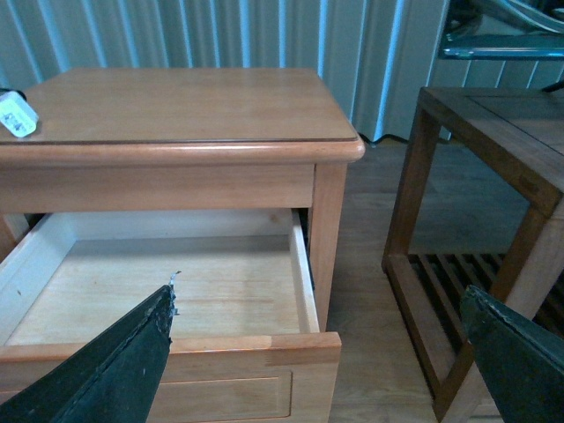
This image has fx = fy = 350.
The distance from the fingertips to the charger is 40.8 centimeters.
The distance from the fingertips to the drawer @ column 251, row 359 is 20.7 centimeters.
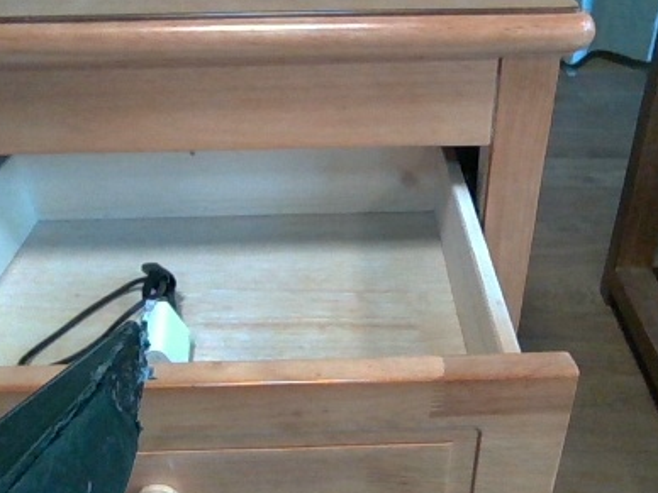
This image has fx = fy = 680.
The distance from the fingertips to the drawer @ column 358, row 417 is 20.4 centimeters.
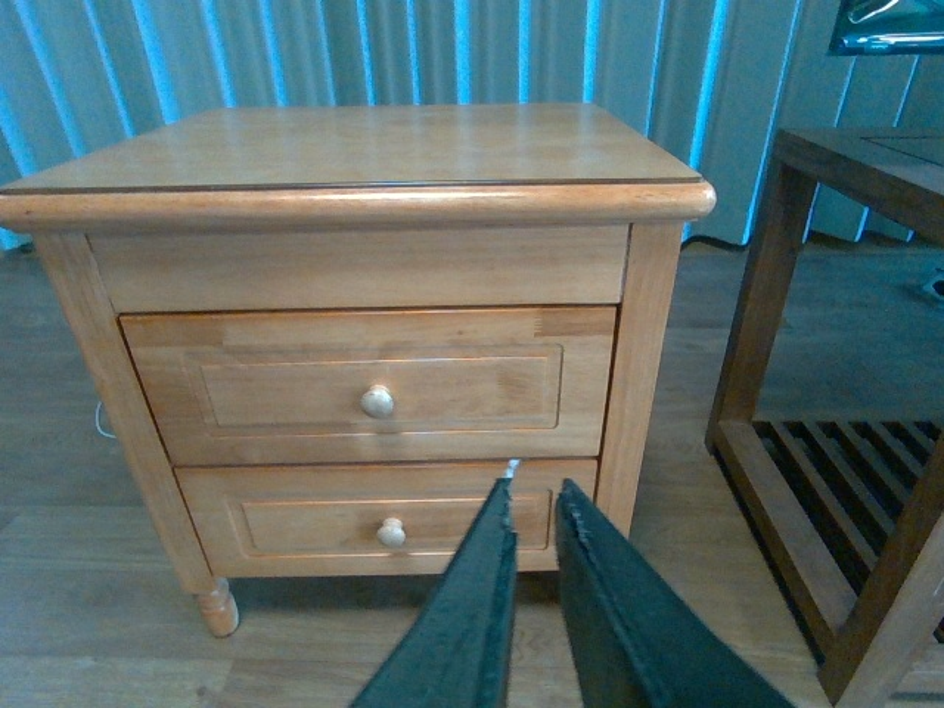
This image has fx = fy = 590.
The distance from the fingertips to the drawer @ column 257, row 387 is 40.9 centimeters.
